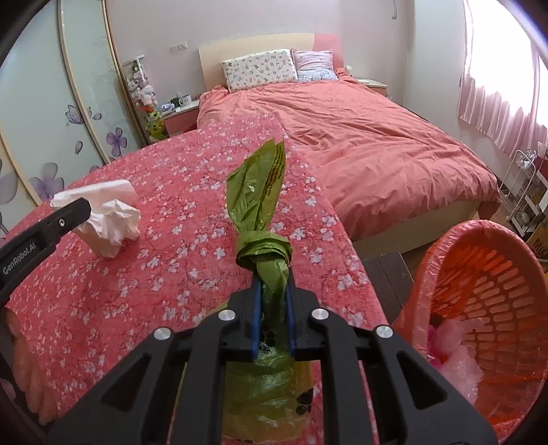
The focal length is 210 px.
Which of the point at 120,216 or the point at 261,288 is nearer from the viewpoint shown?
the point at 261,288

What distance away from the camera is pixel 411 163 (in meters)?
0.606

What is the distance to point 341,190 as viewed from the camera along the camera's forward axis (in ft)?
1.833

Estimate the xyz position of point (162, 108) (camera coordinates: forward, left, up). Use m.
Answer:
(1.637, 1.090, 1.143)

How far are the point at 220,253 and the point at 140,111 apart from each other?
2.353 metres

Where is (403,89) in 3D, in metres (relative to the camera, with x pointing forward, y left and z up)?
(2.079, -1.836, 1.889)

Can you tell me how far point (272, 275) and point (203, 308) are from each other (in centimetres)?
6.7

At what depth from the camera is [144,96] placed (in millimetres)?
1517

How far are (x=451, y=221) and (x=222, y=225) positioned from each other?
107.4cm

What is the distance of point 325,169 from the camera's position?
0.622 metres

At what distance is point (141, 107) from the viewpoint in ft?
5.264

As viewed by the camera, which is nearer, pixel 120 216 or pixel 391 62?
pixel 120 216

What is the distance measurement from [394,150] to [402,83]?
2493 mm

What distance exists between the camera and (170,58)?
144.3 centimetres

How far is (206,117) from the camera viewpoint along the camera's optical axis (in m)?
1.272

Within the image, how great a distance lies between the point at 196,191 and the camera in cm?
22.6

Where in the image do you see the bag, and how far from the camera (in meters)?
(260,202), 0.134 meters

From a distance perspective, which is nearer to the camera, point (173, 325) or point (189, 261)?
point (173, 325)

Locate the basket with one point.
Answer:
(493, 284)
